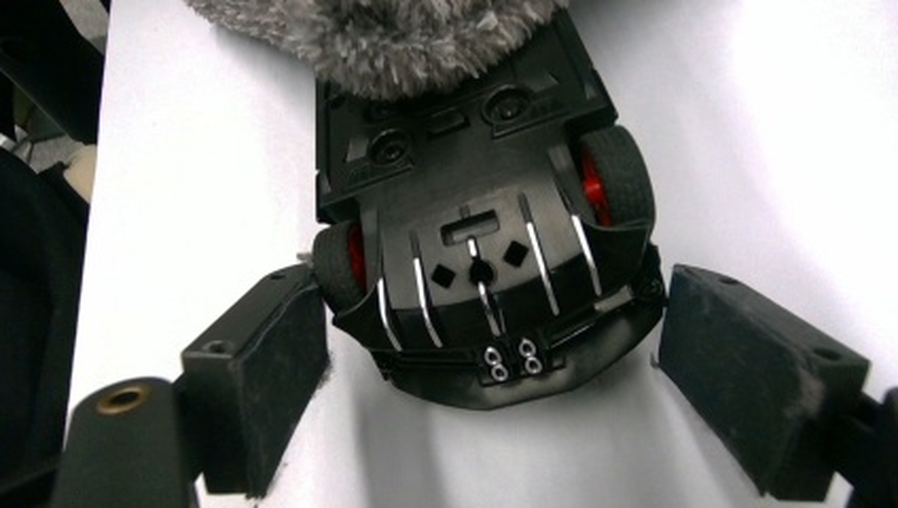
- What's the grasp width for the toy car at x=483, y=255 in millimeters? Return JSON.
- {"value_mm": 59}
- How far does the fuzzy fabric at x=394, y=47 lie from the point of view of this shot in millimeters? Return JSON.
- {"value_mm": 86}
